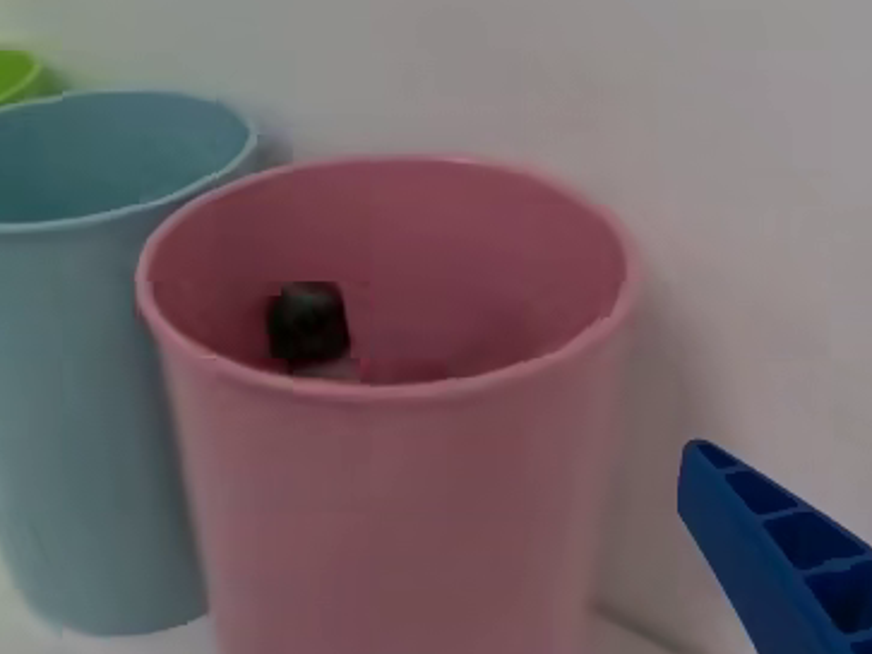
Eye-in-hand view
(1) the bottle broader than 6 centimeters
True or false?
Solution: False
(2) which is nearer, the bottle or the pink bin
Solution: It's the pink bin.
